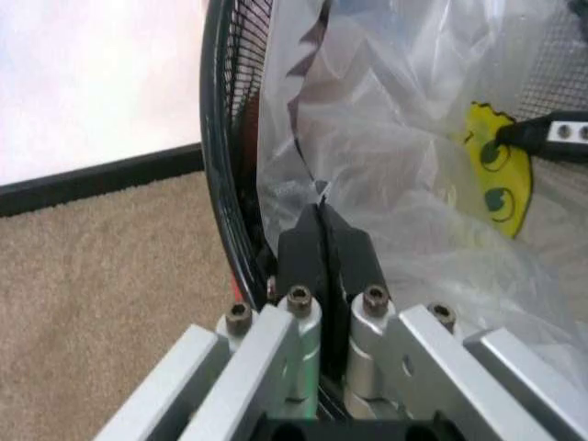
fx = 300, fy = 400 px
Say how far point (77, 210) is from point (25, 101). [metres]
About 0.161 metres apart.
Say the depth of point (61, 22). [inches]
The camera is 13.4 inches from point (61, 22).
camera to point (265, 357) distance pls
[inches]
Its depth is about 2.7 inches.
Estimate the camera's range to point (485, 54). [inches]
The depth is 8.5 inches.
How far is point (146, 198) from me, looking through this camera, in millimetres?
528 millimetres or so.
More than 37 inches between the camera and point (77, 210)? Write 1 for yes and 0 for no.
0
